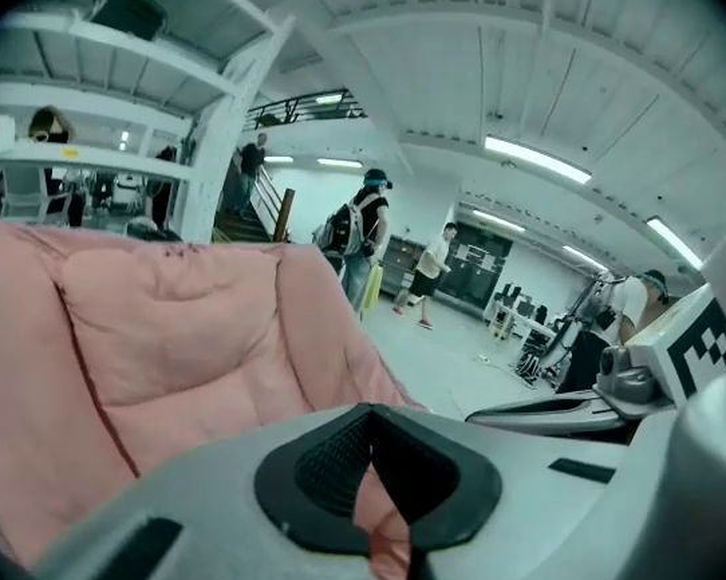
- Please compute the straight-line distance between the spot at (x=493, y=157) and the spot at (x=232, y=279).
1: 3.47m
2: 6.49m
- 1
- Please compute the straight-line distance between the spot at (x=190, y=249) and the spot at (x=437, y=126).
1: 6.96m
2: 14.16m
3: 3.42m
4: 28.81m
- 3
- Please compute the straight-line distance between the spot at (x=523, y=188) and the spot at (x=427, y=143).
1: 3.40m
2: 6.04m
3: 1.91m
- 3
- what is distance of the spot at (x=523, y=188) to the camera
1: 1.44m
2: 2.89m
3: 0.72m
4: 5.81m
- 2
